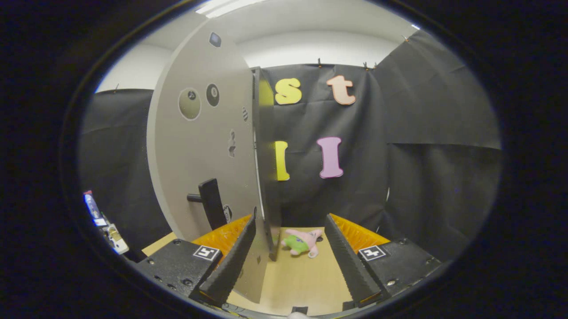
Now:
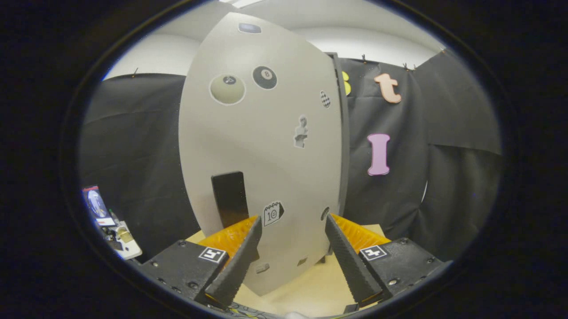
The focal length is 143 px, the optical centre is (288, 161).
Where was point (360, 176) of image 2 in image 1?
[312, 179]
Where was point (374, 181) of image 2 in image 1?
[329, 184]
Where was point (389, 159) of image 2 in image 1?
[343, 161]
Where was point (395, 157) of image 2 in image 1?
[350, 159]
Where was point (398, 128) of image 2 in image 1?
[352, 129]
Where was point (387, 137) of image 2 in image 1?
[338, 140]
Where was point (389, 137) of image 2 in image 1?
[340, 140]
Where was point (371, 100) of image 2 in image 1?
[322, 104]
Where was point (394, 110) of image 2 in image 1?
[347, 112]
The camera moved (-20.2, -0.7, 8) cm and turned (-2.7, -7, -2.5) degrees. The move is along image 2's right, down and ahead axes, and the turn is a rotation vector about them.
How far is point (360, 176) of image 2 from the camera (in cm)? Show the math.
Same point in image 1: (312, 179)
Lens distortion: too large to triangulate
Depth: about 85.6 cm
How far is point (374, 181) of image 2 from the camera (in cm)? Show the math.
Same point in image 1: (329, 184)
Lens distortion: too large to triangulate
Depth: about 83.0 cm
